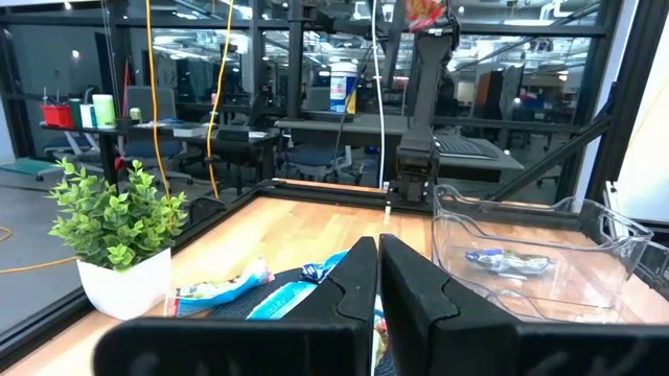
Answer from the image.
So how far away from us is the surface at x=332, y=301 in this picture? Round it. About 6 cm.
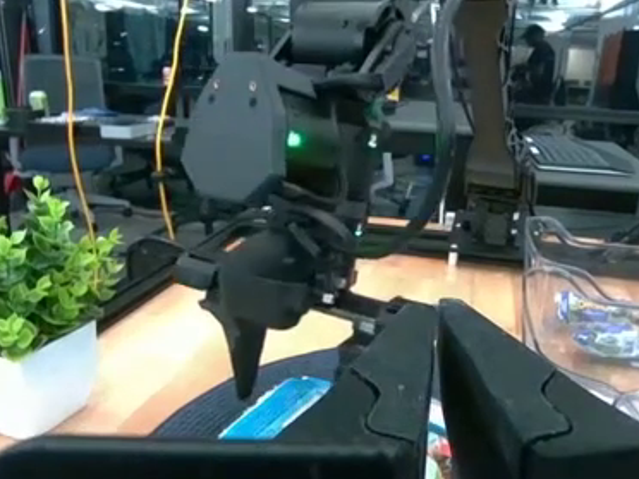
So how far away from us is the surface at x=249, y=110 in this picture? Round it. About 28 cm.
